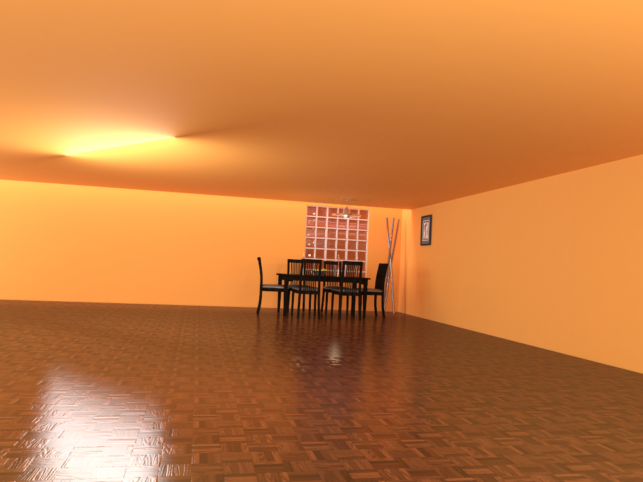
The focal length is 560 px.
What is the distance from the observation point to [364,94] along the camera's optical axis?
10.6ft

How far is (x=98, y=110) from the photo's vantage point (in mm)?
3883

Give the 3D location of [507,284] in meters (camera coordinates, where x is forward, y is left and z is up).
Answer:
(6.22, -2.07, -0.49)

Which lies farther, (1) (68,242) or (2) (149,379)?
(1) (68,242)

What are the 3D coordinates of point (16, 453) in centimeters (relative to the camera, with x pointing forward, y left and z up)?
(194, 107, -74)

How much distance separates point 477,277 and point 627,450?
4.63 metres

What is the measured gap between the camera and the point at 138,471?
1.84 metres

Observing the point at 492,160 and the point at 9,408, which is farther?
the point at 492,160

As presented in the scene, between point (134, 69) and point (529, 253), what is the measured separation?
439 cm

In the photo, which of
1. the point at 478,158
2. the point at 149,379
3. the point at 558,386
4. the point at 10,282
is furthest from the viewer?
the point at 10,282

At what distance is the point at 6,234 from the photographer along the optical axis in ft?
26.9

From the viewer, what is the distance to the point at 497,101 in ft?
10.7

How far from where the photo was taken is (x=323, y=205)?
9.27 m

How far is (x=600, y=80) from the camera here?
283 cm

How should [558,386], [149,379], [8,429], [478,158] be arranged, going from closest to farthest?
[8,429] < [149,379] < [558,386] < [478,158]

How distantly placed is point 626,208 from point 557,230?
2.91 feet

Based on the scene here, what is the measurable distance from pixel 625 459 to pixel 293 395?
1.57m

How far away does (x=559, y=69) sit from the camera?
2711mm

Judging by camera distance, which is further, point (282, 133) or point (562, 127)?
point (282, 133)

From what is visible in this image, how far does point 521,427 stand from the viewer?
102 inches

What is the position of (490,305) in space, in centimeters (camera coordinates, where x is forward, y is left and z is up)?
(654, -199, -76)

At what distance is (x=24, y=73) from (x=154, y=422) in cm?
212

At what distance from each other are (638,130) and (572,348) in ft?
7.25
